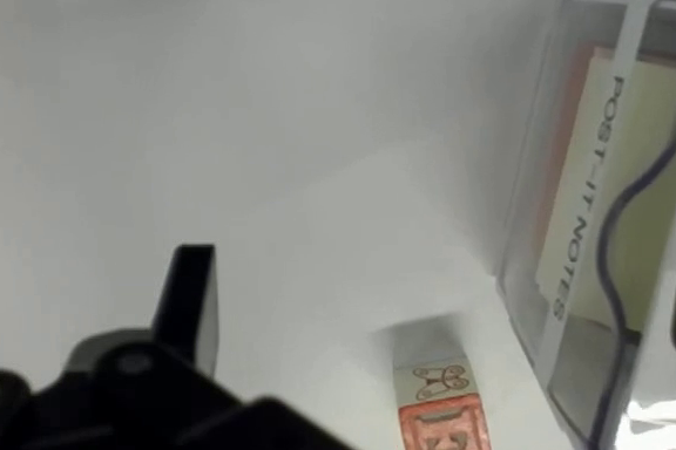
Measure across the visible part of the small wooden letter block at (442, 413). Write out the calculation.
True size ≈ 2.9 cm
Opposite edges: (400, 421), (481, 407)
Size in the image = √((481 - 400)² + (421 - 407)²) = 82 px
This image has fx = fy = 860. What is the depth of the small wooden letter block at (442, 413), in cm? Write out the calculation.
Distance from the camera = focal length · true size / size in the image = 860 · 2.9 / 82 = 30.4 cm
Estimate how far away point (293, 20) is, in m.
0.31
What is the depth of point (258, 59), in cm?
31.1
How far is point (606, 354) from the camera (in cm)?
19.5
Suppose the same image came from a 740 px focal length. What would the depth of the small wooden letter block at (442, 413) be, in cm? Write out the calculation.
Distance from the camera = focal length · true size / size in the image = 740 · 2.9 / 82 = 26.2 cm
